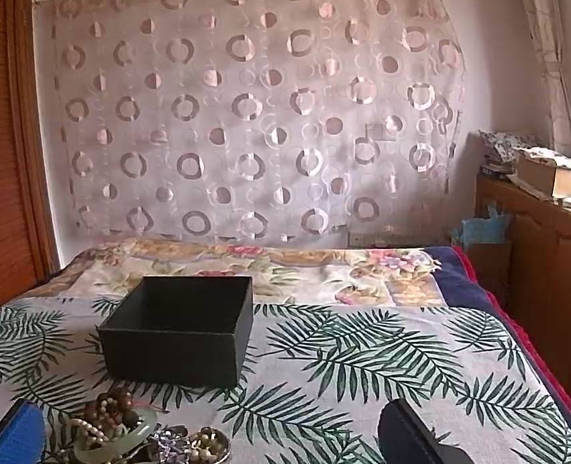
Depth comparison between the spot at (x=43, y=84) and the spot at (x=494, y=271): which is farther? The spot at (x=43, y=84).
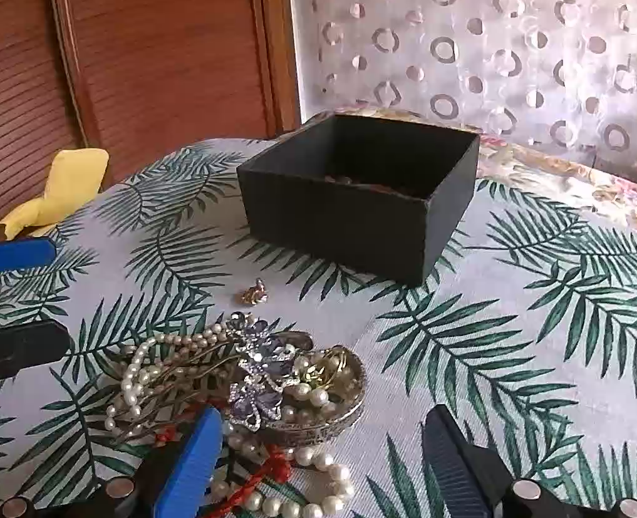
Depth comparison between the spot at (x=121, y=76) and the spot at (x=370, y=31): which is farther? The spot at (x=370, y=31).
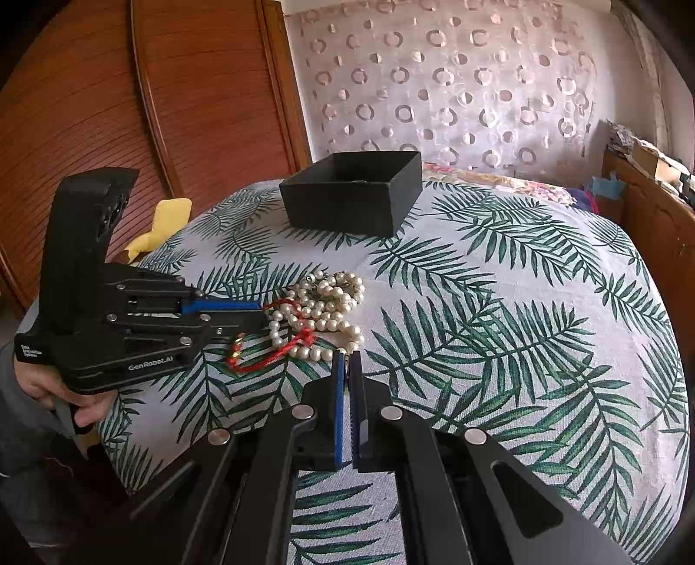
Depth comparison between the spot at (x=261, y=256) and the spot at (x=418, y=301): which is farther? The spot at (x=261, y=256).
